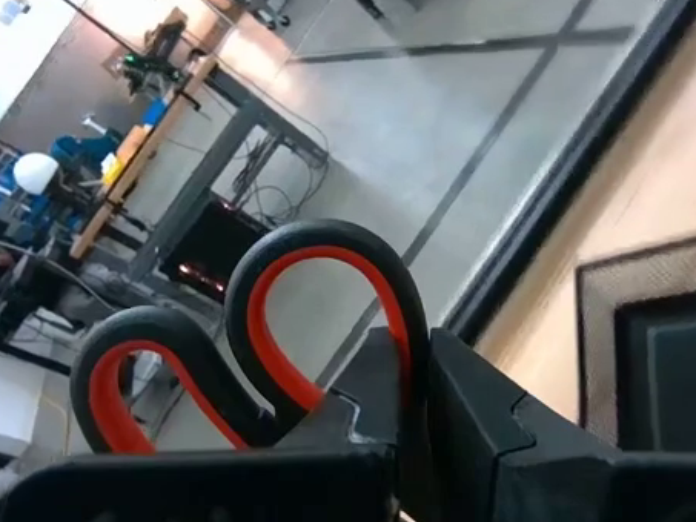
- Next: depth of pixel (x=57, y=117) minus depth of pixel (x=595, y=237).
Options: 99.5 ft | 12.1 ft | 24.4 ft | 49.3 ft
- 12.1 ft
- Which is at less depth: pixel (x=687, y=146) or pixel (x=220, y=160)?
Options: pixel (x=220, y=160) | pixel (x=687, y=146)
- pixel (x=687, y=146)
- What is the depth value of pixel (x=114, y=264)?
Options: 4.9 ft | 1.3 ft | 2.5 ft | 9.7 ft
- 9.7 ft
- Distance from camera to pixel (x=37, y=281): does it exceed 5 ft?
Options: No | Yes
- Yes
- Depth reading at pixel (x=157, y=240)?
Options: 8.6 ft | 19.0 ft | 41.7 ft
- 8.6 ft
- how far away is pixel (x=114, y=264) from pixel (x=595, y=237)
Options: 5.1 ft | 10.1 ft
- 10.1 ft
